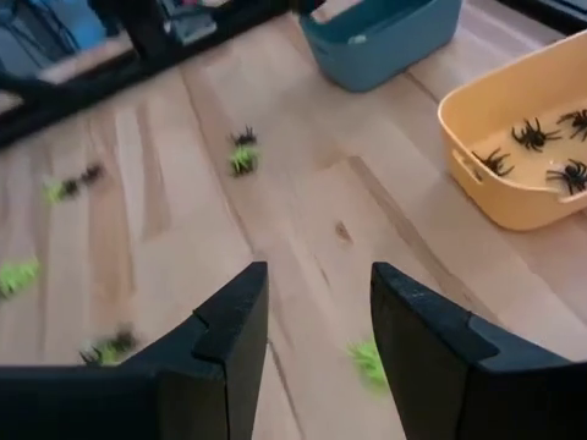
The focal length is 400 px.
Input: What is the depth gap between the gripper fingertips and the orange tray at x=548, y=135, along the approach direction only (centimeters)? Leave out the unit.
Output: 20.7
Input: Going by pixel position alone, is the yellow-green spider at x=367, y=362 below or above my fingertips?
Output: below
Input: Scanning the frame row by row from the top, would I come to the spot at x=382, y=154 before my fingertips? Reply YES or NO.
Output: YES
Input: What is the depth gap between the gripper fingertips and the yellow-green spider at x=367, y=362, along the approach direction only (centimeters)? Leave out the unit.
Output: 10.0
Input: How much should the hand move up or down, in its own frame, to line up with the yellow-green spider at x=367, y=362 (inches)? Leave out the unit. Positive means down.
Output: 4.5
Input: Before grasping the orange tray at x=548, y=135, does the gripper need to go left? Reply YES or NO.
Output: NO
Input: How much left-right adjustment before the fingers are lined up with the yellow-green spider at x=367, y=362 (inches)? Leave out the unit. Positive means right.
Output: 1.4
